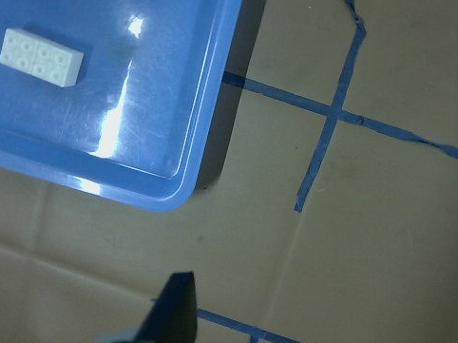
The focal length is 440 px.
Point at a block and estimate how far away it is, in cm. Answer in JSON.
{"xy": [29, 53], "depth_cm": 39.6}
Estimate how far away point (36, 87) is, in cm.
42.2
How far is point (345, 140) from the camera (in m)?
0.405
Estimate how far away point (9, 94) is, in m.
0.426
